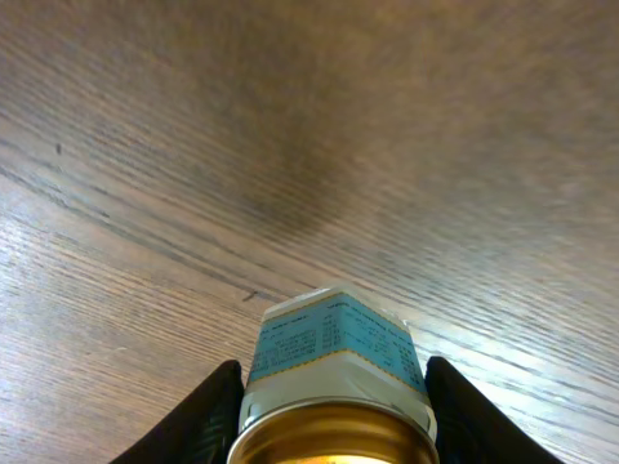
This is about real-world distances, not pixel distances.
How far is the point at <408, 36> located from the point at <317, 355>? -> 9 cm
I want to know how far the point at <605, 221> is from the camera. -> 14 cm
Tell me if the point at <129, 435> is beyond 45 cm from the camera. Yes or no? -> No
Determine the distance from the point at <99, 282> to the point at <129, 435>. -> 8 cm
